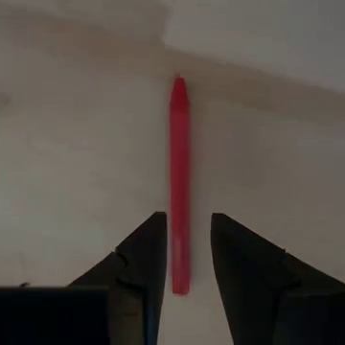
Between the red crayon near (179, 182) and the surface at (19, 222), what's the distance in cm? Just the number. 8.1
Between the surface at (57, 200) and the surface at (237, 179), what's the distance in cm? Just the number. 8.1
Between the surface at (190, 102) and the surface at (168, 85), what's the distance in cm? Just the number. 1.1
